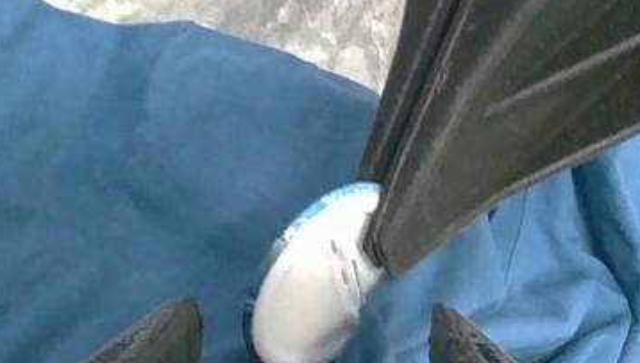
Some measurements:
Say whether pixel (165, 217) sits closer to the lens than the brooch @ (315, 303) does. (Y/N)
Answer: N
